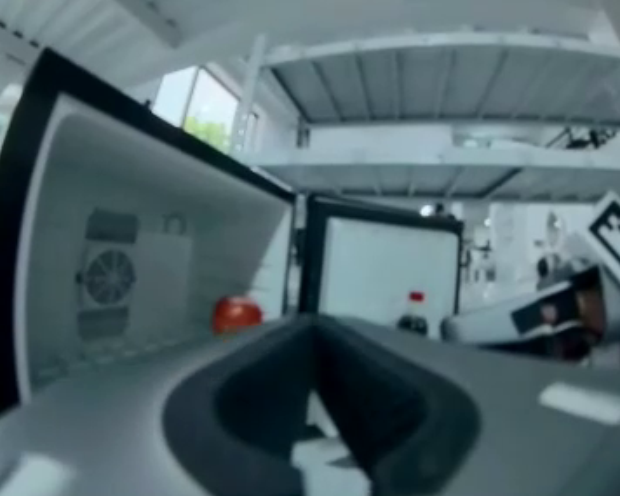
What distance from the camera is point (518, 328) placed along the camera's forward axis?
0.546 ft

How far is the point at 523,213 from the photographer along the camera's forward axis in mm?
3625

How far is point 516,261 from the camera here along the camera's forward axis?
369.4 cm

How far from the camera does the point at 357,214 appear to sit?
1.555ft

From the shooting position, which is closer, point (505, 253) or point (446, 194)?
point (446, 194)

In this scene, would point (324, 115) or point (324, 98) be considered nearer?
point (324, 98)

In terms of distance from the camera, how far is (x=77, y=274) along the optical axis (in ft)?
0.965

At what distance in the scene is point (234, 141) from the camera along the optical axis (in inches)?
33.28

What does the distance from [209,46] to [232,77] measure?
334.2cm

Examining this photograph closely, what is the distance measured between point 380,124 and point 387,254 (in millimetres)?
1076

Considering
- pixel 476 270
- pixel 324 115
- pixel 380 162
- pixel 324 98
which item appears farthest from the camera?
pixel 476 270

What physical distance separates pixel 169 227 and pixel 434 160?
657 millimetres

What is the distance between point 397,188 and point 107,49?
314.8 cm

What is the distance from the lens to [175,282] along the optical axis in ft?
1.557

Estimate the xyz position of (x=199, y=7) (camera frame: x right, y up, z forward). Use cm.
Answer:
(-89.5, 183.2, 141.0)

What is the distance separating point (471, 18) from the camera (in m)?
1.060

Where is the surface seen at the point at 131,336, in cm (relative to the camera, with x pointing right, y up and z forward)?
(-29.0, -15.9, 39.2)

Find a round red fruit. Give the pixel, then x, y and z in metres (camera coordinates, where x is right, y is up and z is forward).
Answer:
(237, 310), at (-0.108, -0.097, 0.396)
